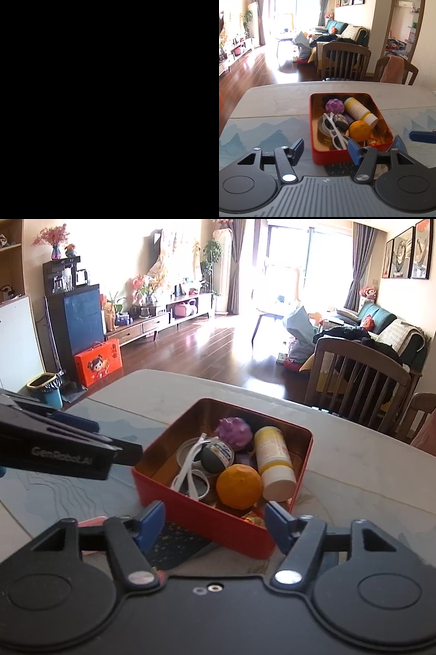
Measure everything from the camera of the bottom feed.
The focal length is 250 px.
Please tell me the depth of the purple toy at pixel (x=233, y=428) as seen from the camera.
341 mm.
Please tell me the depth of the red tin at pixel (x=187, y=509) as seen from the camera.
245 mm.
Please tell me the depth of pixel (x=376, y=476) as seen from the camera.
351 mm.
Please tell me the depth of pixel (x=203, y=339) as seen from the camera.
3145 mm.
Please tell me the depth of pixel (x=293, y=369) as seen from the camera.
2356 mm.
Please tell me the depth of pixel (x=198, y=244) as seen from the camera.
3217 mm.
